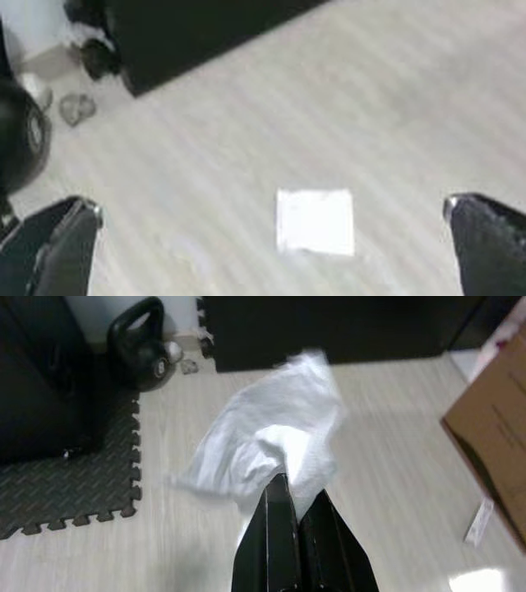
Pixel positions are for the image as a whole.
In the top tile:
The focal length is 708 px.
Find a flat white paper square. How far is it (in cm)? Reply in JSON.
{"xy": [317, 222], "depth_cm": 92.2}
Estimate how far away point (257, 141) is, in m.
1.006
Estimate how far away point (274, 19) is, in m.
1.095
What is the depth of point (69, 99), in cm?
106.5
